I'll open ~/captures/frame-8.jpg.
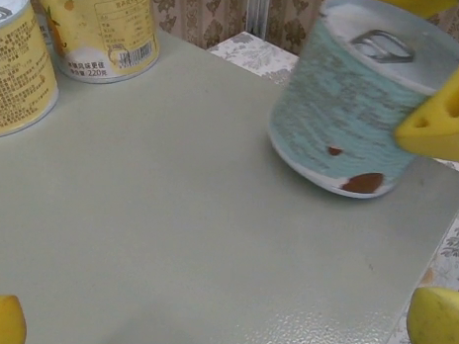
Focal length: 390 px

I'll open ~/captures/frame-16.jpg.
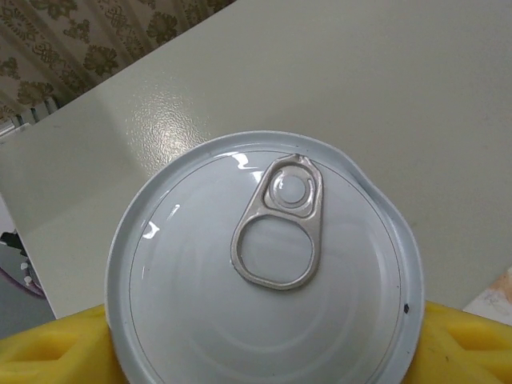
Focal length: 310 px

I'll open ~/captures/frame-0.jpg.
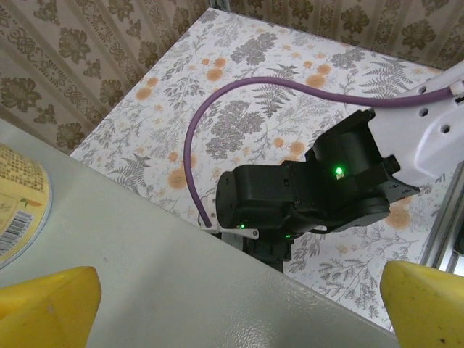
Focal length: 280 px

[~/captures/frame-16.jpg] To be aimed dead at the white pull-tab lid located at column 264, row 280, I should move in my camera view up.
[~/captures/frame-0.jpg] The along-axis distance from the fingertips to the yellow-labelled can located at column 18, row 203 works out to 57 millimetres.
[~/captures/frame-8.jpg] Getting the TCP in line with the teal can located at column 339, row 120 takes 51 millimetres right and 22 millimetres up.
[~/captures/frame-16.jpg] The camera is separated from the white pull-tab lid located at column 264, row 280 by 73 millimetres.
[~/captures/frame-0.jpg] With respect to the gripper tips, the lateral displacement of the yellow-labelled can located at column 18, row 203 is 117 millimetres left.
